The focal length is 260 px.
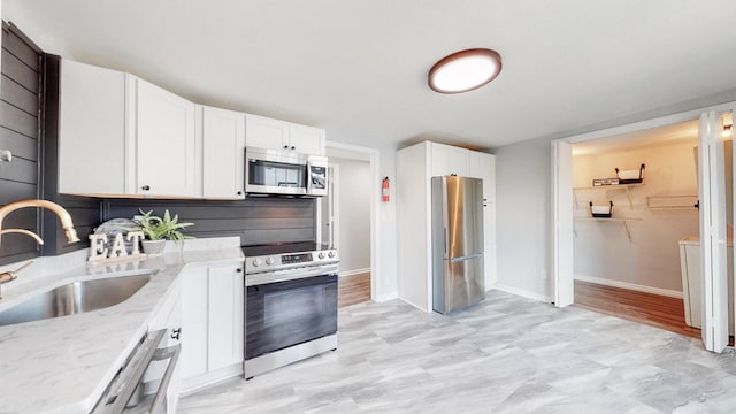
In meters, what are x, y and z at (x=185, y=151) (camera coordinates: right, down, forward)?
(-1.42, -0.43, 2.04)

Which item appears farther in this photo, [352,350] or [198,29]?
[352,350]

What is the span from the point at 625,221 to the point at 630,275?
0.84 meters

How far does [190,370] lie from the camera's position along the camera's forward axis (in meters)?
1.78

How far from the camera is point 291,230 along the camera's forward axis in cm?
286

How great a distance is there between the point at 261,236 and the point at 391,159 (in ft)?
6.63

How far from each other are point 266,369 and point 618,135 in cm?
418

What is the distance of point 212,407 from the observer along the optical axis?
5.48 feet

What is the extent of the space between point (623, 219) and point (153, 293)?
19.0ft

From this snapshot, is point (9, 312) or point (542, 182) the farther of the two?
point (542, 182)

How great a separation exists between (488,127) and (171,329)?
3405 mm

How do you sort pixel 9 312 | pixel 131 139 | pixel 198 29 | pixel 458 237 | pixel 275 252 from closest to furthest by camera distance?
pixel 9 312 < pixel 198 29 < pixel 131 139 < pixel 275 252 < pixel 458 237

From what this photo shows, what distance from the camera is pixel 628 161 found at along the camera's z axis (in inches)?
162

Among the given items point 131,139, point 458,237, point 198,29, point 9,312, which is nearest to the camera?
point 9,312

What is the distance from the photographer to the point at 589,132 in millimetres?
3092

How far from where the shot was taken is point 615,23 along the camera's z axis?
1.40 metres

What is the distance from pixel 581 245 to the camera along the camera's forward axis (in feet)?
15.0

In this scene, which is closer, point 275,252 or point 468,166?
point 275,252

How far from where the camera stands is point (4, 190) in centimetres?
119

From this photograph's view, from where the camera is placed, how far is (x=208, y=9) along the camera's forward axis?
4.27 ft

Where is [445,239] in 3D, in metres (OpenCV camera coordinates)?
(0.92, 0.39, 3.11)

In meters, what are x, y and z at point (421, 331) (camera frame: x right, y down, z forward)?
(0.55, 1.28, 2.70)

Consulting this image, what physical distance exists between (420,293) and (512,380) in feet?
4.84
